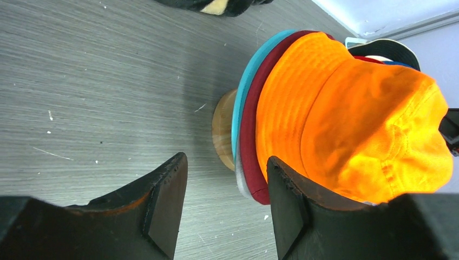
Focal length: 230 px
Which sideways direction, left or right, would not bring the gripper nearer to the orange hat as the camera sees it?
left

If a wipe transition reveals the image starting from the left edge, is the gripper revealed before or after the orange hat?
before

